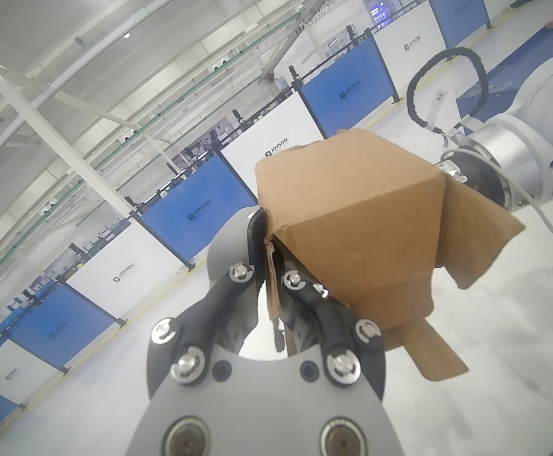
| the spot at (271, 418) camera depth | 0.05m |
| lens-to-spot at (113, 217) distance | 4.08m |
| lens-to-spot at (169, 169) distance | 4.50m |
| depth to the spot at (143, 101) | 4.07m |
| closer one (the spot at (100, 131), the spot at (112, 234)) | The spot at (112, 234) |
